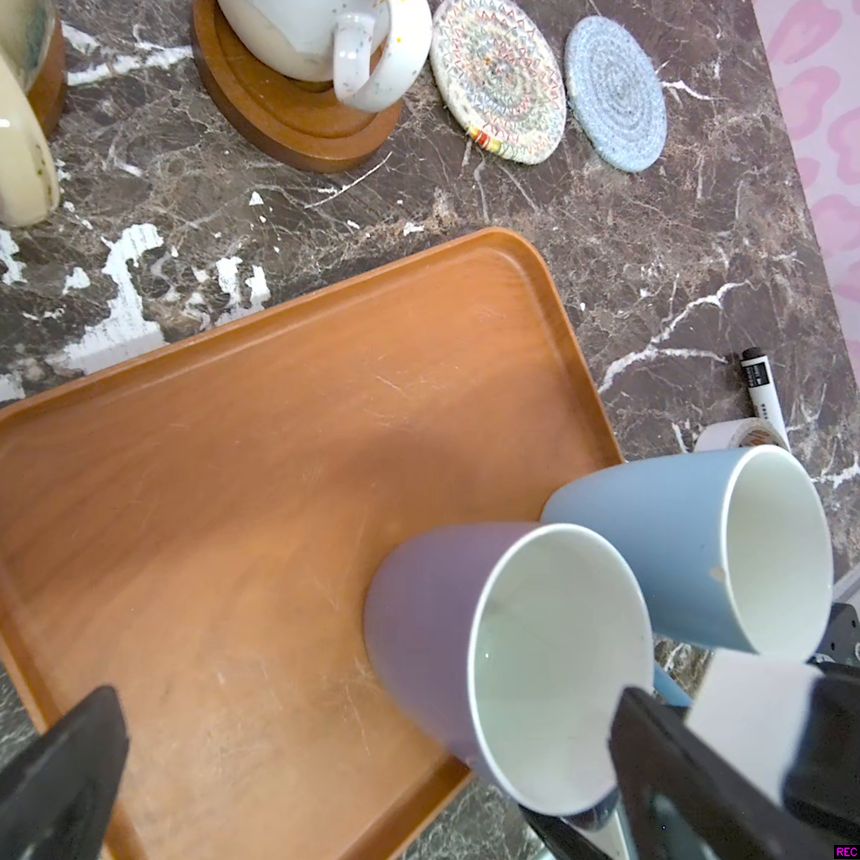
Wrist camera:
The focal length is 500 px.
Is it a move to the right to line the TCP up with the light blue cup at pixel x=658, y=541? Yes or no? Yes.
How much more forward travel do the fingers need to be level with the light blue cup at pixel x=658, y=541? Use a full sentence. Projected onto the approach axis, the distance from the fingertips to the light blue cup at pixel x=658, y=541 comes to 4.2 in.
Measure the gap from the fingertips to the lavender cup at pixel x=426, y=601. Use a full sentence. The distance separating the lavender cup at pixel x=426, y=601 from the fingertips is 3.8 in.
